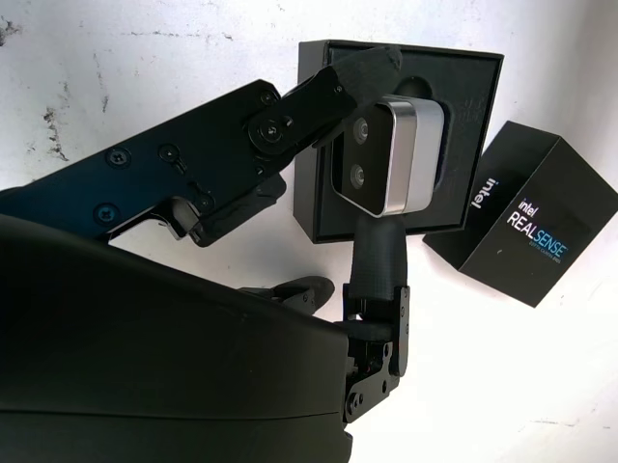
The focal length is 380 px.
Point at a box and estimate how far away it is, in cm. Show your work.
Position in the image: (539, 206)
Edge pixels: (475, 278), (574, 150)
Size in the image = sqrt((574 - 475)^2 + (278 - 150)^2) = 162 px
Physical size ≈ 8.8 cm
Depth = focal length * physical size / size in the image = 380 * 8.8 / 162 = 20.6 cm
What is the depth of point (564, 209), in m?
0.22
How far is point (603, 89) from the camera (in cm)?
24.3
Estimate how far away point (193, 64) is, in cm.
16.8
